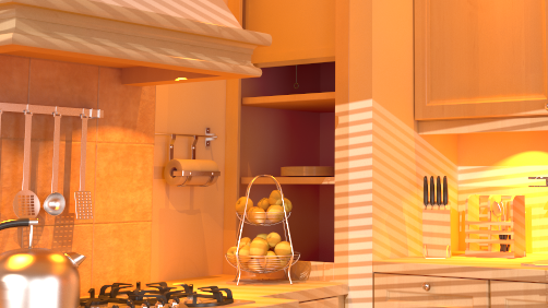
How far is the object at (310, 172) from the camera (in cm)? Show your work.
Endpoints: (280, 170), (334, 170)
True size: about 20.8 cm
Size in pixels = 334 - 280 = 54 px
Focal length: about 970 px
Distance from the camera = focal length * true size / size in pixels = 970 * 20.8 / 54 = 373.6 cm
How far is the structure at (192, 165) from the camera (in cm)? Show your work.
Endpoints: (207, 126), (207, 185)
True size: about 21.5 cm
Size in pixels = 185 - 126 = 59 px
Distance from the camera = focal length * true size / size in pixels = 970 * 21.5 / 59 = 353.5 cm
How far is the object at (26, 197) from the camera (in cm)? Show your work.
Endpoints: (27, 108), (27, 218)
True size: about 31.9 cm
Size in pixels = 218 - 108 = 110 px
Distance from the camera = focal length * true size / size in pixels = 970 * 31.9 / 110 = 281.3 cm
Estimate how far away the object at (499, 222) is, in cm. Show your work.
Endpoints: (495, 195), (495, 257)
True size: about 22.5 cm
Size in pixels = 257 - 195 = 62 px
Distance from the camera = focal length * true size / size in pixels = 970 * 22.5 / 62 = 352.0 cm
